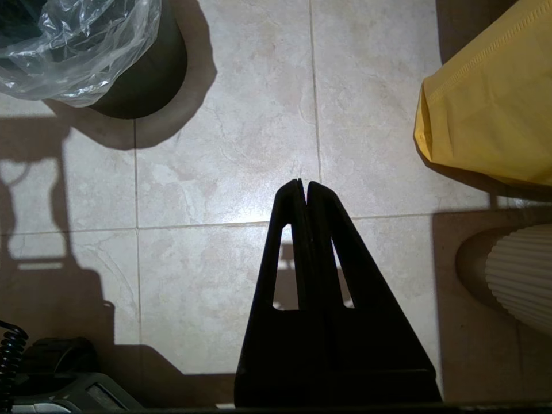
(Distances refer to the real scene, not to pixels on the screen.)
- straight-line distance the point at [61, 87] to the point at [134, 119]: 26 centimetres
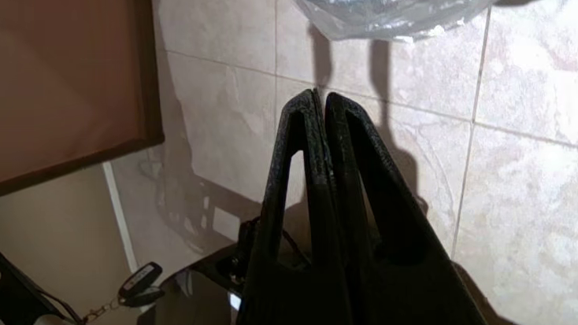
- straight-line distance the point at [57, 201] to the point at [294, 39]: 70 centimetres
